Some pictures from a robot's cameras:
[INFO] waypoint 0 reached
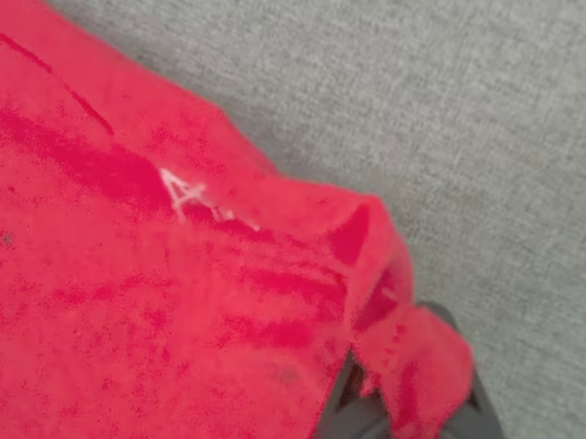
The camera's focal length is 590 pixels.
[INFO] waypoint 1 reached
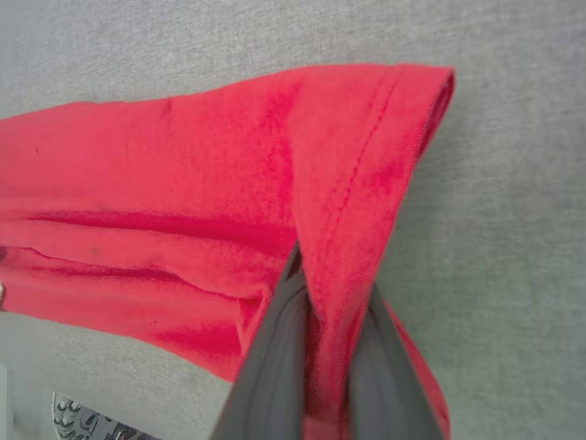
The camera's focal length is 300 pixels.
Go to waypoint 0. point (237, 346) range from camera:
0.136 meters
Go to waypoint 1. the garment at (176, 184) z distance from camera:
0.149 meters
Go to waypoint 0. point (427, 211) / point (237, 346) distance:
0.054 meters
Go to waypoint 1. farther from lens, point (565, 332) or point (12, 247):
point (12, 247)
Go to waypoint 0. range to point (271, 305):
0.134 meters
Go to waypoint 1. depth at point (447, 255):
0.103 meters
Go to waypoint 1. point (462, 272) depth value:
0.101 meters
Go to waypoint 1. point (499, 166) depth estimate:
0.095 meters
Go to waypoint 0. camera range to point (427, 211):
0.134 meters
